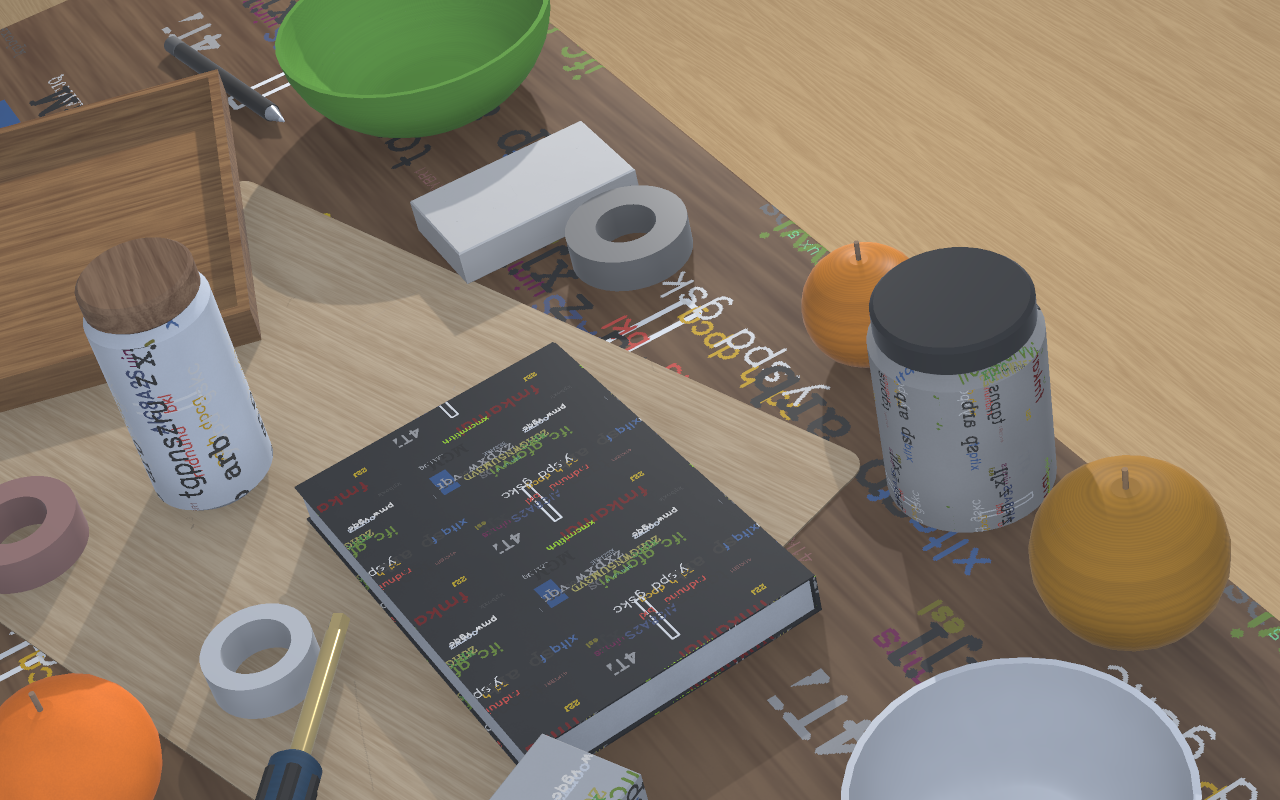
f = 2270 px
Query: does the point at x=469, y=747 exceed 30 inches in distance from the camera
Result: Yes
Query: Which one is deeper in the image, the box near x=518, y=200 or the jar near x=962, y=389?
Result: The box
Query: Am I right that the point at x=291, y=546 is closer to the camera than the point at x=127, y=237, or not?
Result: Yes
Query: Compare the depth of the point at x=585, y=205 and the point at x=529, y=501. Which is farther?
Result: The point at x=585, y=205
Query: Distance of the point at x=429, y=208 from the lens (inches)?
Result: 47.7 inches
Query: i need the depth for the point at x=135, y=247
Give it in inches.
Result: 41.0 inches
